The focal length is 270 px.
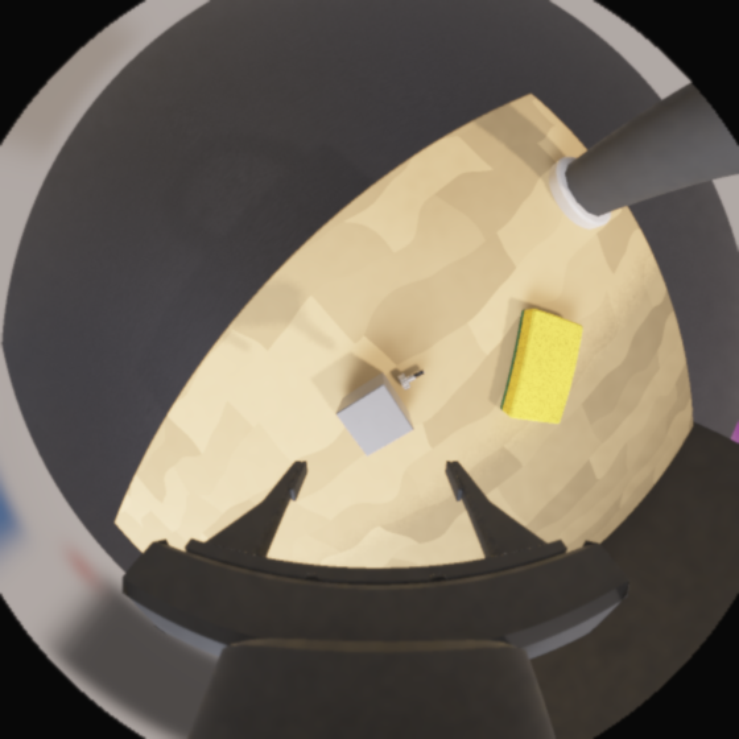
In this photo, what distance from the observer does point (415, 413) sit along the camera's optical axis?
0.255 meters

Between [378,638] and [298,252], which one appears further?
[298,252]

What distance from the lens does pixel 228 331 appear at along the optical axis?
0.246m

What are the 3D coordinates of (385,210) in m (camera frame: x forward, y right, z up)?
(0.220, 0.015, 0.148)

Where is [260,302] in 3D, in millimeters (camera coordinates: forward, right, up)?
(240, -105, 64)

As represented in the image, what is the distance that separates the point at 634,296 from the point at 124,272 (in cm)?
205.1

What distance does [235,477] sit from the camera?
10.96 inches

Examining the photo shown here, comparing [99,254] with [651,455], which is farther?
[99,254]

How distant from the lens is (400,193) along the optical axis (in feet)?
0.707

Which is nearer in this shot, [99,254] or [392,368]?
[392,368]

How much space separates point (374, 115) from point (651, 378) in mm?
1446

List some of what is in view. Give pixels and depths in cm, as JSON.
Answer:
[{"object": "cube", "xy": [375, 415], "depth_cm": 20.8}, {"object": "sponge", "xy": [541, 367], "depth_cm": 21.6}, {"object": "bolt", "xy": [409, 379], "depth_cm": 23.8}]

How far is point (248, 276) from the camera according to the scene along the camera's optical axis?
105.3 cm

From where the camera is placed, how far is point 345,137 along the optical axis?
0.913 m

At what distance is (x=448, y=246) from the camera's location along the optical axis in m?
0.224

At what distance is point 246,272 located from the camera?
105.0 cm

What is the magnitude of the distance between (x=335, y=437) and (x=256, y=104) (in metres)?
1.734

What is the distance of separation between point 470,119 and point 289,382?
151.8 cm
